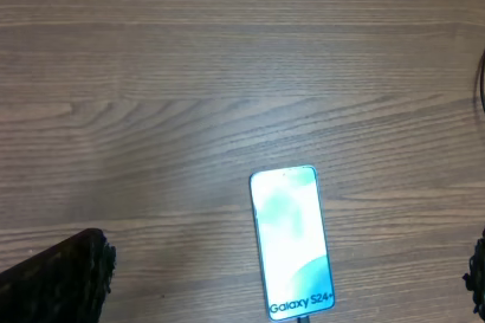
After going 15 cm forward, am I still short of the phone at pixel (298, 282)?
A. No B. Yes
Answer:
B. Yes
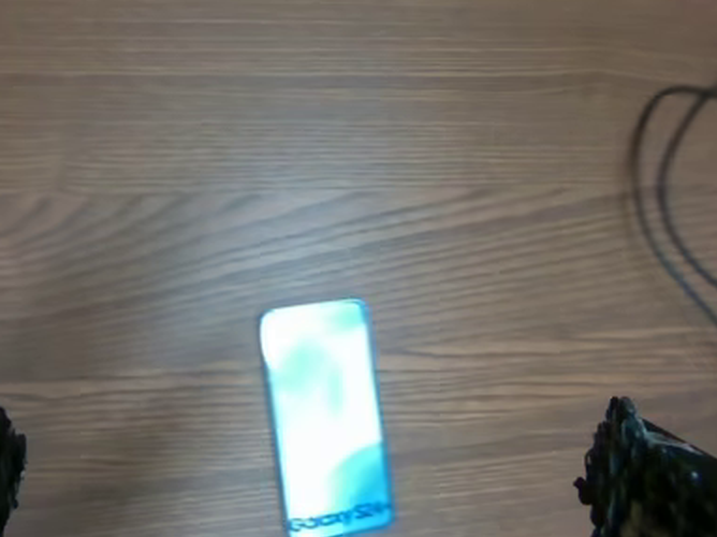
After going 16 cm forward, am I still short of the phone at pixel (315, 335)?
A. No B. Yes
Answer:
B. Yes
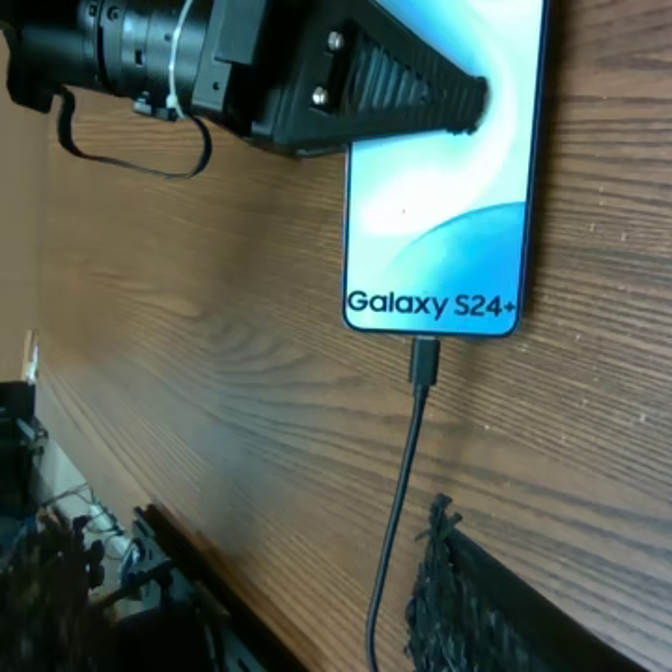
After going 8 cm forward, am I still short of the phone at pixel (439, 185)?
A. No B. Yes
Answer:
B. Yes
